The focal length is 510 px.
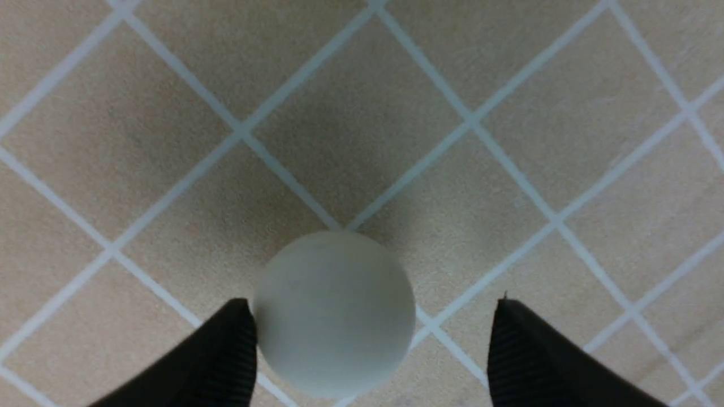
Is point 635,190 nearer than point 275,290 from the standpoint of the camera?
No

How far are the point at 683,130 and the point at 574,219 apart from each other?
1.53 inches

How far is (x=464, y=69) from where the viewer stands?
13.5cm

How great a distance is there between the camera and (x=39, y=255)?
0.133 m

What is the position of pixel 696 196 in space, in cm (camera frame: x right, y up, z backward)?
(9.6, 0.4, -14.9)

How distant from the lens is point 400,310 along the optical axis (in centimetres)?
11.5

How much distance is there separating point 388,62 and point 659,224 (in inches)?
3.62

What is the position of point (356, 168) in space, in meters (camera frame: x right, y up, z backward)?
(-0.002, 0.011, -0.137)

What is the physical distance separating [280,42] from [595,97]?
8.6 centimetres

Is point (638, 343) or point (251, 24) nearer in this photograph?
point (251, 24)

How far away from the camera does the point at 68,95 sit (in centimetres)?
12.6

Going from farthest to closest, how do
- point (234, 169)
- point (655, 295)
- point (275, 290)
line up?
point (655, 295)
point (234, 169)
point (275, 290)

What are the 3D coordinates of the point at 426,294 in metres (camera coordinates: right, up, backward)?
(0.018, -0.024, -0.147)

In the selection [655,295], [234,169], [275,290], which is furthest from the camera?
[655,295]

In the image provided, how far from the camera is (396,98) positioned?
0.134 metres

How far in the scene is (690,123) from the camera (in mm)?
144

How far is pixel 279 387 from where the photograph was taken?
149mm

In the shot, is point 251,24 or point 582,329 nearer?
point 251,24

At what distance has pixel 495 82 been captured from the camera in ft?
0.447

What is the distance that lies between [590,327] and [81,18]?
0.162m

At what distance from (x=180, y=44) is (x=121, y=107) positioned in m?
0.022

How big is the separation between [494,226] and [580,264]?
0.029 metres

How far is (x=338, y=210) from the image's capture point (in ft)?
0.456
